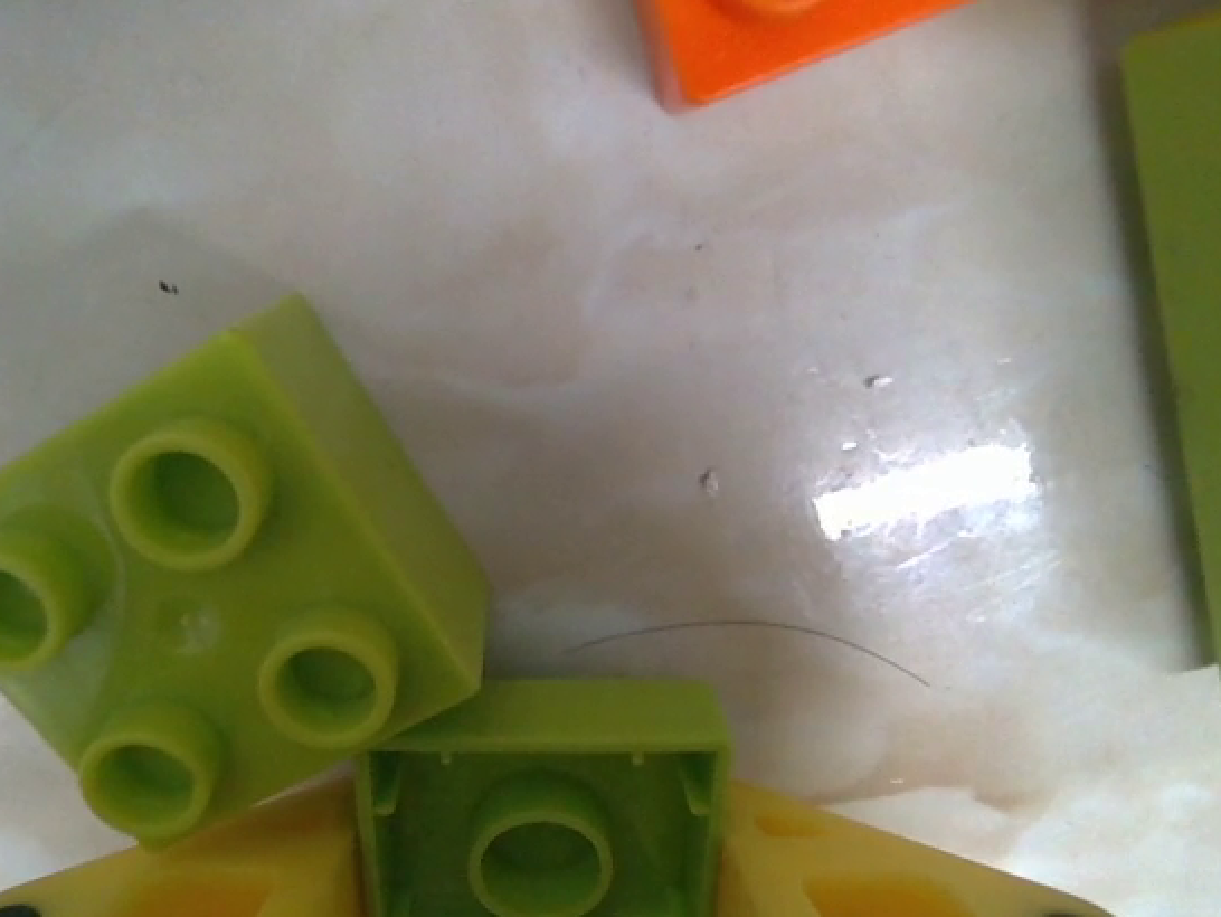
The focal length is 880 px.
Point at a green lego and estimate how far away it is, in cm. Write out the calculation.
Pixel: (218, 587)
Edges: (24, 712), (414, 472)
Apparent span = sqrt((414 - 24)**2 + (712 - 472)**2) = 458 px
Actual span ~ 3.5 cm
Distance = focal length * actual span / apparent span = 880 * 3.5 / 458 = 6.7 cm
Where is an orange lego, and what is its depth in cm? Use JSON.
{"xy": [730, 21], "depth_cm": 5.8}
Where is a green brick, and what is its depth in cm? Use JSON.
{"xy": [1190, 72], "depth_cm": 6.1}
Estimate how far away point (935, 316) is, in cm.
7.5
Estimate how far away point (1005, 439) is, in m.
0.079
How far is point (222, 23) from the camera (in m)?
0.067
